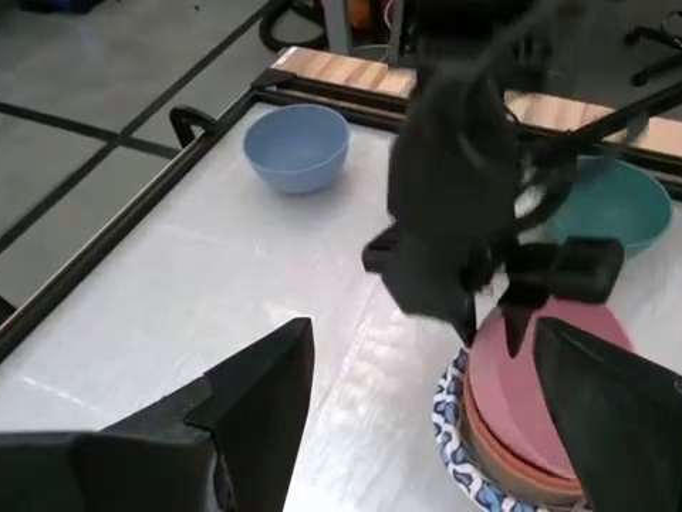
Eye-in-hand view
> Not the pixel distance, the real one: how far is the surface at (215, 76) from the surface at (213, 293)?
236 centimetres
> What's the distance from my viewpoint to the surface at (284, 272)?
That's 61 centimetres.
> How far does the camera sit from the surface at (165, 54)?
Roughly 284 centimetres from the viewpoint.
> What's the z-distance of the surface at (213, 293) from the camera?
Depth: 60 centimetres.
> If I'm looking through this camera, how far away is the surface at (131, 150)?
About 228 centimetres.
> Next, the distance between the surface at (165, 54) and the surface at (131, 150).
89 centimetres or so.
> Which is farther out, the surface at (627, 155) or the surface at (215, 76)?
The surface at (215, 76) is farther.
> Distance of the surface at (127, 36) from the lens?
It's 304 centimetres away.
